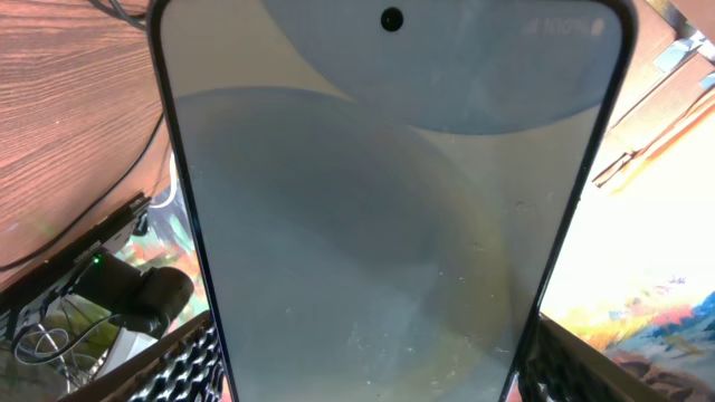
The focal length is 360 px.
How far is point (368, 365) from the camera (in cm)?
8.9
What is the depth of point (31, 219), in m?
0.36
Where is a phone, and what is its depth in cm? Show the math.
Location: (388, 123)
Edge pixels: (187, 201), (577, 201)
Size in pixels = 577 - 187 = 390 px
Physical size ~ 7.5 cm
Depth = focal length * physical size / size in pixels = 360 * 7.5 / 390 = 6.9 cm
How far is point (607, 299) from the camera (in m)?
1.13
